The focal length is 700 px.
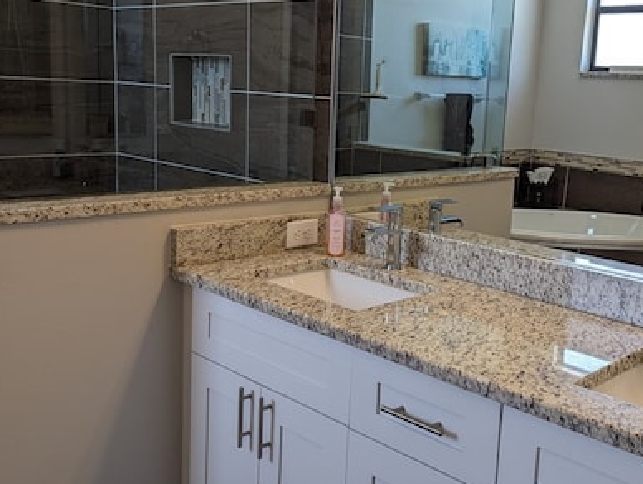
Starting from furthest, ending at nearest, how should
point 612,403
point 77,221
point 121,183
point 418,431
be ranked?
point 121,183 > point 77,221 > point 418,431 > point 612,403

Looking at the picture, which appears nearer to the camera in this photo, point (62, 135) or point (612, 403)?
point (612, 403)

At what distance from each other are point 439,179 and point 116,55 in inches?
63.8

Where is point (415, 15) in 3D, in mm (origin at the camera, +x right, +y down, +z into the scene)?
(271, -654, 1995)

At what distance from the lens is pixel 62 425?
1.79m

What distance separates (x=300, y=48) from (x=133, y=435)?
1.22 meters

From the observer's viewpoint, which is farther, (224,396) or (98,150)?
(98,150)

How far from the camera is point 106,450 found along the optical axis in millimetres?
1878

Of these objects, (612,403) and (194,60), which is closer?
(612,403)

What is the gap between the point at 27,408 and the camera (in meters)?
1.73

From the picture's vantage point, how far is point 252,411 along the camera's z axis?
1.72m

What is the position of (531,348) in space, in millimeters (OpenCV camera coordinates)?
(400, 204, 1315)

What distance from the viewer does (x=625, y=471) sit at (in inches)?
39.9

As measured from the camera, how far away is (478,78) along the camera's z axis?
5.87 ft

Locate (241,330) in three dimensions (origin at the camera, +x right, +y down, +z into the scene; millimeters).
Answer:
(-189, 212, 1730)

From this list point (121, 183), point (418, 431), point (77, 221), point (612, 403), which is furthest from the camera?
point (121, 183)

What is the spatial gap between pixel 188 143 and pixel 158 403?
109cm

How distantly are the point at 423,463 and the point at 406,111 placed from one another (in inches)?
43.0

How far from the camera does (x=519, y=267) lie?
1669mm

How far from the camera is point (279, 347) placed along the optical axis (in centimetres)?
162

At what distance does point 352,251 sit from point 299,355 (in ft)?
1.87

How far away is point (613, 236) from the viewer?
1.46 metres

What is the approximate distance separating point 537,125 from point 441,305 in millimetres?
466
